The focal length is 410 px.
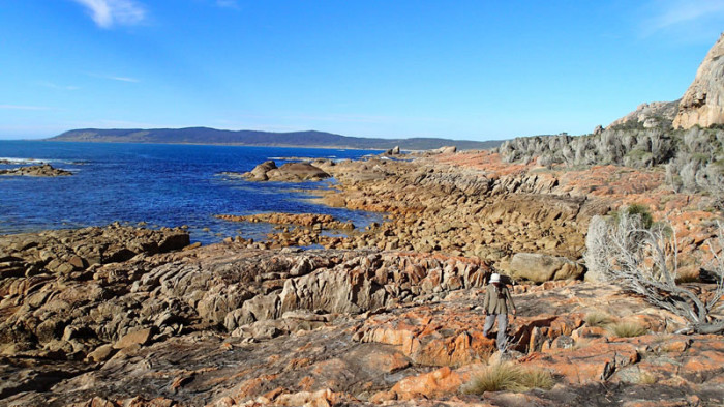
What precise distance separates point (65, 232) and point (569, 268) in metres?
25.7

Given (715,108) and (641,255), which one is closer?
(641,255)

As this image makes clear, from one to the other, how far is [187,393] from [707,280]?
13.1 meters

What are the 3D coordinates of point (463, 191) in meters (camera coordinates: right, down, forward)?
(9.84, -1.20, 39.75)

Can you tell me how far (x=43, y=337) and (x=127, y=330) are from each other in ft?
7.61

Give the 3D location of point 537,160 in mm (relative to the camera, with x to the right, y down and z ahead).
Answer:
(19151, -4745, 44938)

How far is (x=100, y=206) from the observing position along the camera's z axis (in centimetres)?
3438

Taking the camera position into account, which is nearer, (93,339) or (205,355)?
(205,355)

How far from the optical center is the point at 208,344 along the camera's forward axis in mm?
10133

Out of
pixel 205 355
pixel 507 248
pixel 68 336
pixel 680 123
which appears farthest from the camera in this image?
pixel 680 123

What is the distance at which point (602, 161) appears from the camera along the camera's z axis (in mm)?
38250

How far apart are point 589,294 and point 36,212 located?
35.6 metres

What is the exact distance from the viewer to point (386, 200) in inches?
1561

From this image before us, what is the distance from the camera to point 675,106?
72.4 m

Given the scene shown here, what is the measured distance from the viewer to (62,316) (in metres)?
12.0

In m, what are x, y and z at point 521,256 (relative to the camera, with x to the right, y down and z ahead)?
(6.58, 2.17, 16.94)

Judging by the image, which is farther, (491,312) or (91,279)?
(91,279)

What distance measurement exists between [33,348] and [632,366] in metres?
13.7

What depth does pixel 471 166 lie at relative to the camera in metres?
50.5

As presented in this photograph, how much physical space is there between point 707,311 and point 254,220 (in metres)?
28.3

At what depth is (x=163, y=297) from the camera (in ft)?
43.0

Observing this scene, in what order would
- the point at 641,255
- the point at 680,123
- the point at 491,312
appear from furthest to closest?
1. the point at 680,123
2. the point at 641,255
3. the point at 491,312

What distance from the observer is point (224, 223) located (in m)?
30.6
